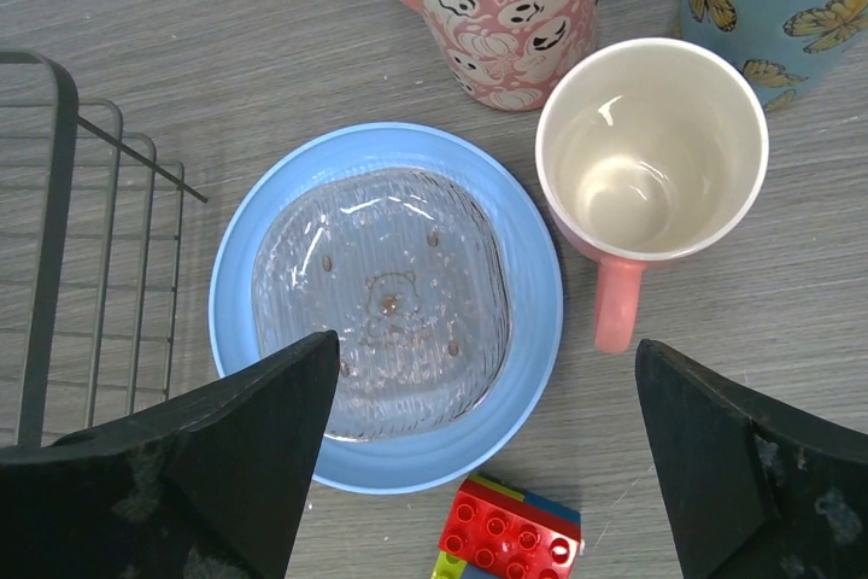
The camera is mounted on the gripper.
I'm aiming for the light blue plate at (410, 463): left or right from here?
left

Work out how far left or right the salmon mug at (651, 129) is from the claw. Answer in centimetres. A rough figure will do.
right 8 cm

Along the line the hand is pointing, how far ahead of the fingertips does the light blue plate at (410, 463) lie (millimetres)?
22 mm

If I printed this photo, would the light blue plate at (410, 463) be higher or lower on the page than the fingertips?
lower

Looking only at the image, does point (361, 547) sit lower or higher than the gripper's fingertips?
lower

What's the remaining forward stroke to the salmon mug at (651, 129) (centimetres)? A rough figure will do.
14 cm

